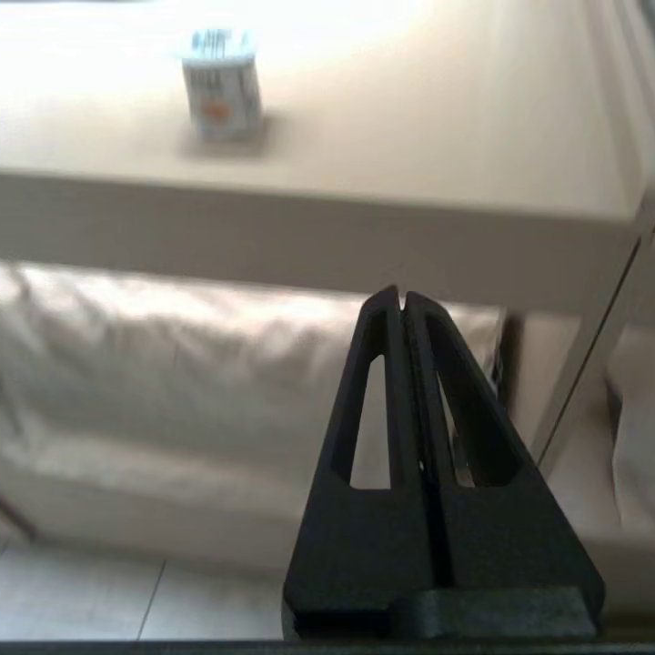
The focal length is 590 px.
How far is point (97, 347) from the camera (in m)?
0.776
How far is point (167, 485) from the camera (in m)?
0.804
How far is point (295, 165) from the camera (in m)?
0.403
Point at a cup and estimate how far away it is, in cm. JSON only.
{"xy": [221, 85], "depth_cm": 39.7}
